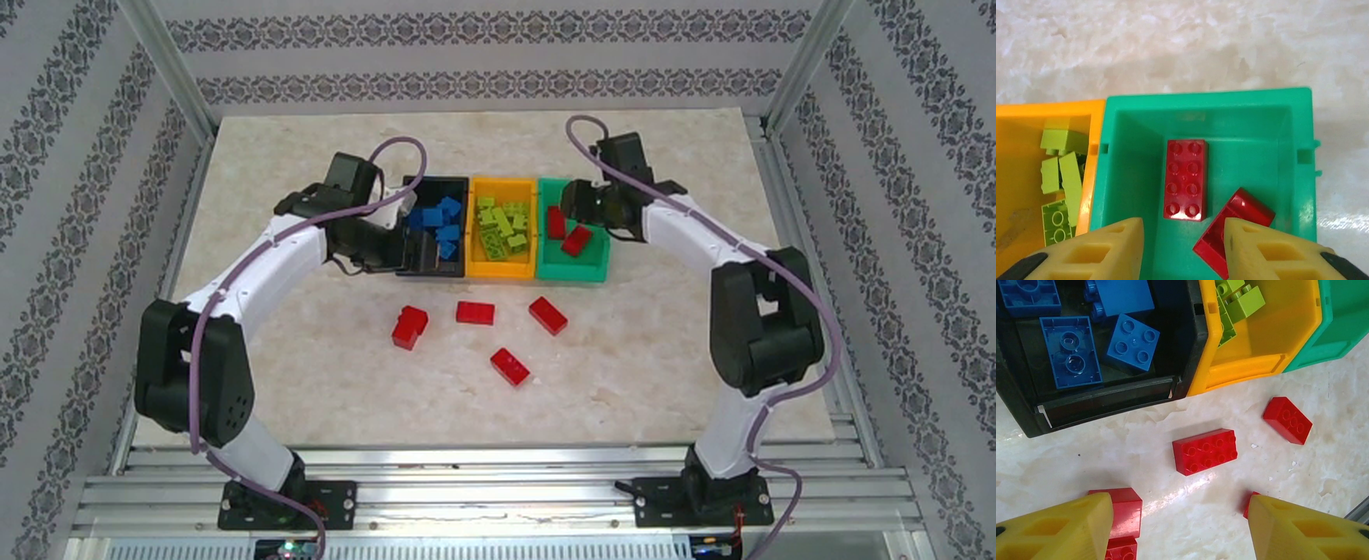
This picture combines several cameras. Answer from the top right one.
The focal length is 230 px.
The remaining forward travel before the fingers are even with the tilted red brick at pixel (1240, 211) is 0.055 m.
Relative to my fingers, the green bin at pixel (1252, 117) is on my right.
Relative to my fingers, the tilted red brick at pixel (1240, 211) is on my right.
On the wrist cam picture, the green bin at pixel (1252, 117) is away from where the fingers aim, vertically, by 0.027 m up.
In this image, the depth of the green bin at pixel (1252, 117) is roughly 0.135 m.
